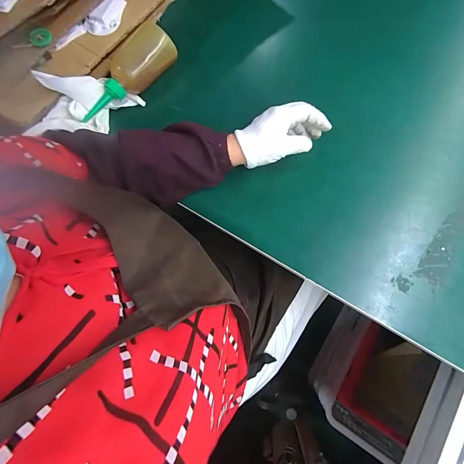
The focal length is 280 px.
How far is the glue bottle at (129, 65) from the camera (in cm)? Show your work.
Endpoints: (82, 122), (170, 38)
Physical size ≈ 18.9 cm
Size in the image = sqrt((170 - 82)^2 + (122 - 38)^2) = 122 px
Depth = focal length * physical size / size in the image = 280 * 18.9 / 122 = 43.4 cm
